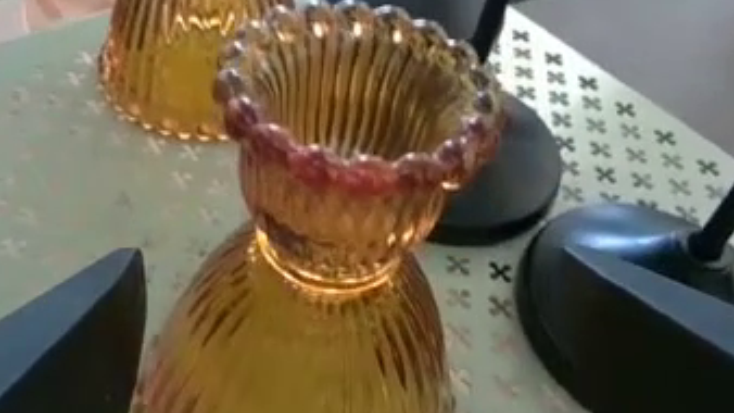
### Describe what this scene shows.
Two ribbed amber glass pieces stand on a pale green surface with a pattern of small cross-like marks. Black objects with round bases stand to the right and behind. Dark gripper fingers reach in from both lower sides.

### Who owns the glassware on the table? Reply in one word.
Unknown

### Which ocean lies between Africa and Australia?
The Indian Ocean lies between Africa and Australia.

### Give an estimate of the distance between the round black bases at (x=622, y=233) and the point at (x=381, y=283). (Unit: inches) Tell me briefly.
Roughly 3.7in.

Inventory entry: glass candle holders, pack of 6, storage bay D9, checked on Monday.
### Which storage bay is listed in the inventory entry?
The listed storage bay is D9.

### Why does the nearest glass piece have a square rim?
Its rim isn't square; it is round, with a beaded edge.

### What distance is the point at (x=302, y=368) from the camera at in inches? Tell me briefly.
4.5in, roughly.

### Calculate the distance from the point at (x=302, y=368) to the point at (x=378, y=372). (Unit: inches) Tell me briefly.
Somewhere around 0.5in.

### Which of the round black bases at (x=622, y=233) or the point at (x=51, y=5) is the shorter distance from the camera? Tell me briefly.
Closer: the round black bases at (x=622, y=233)

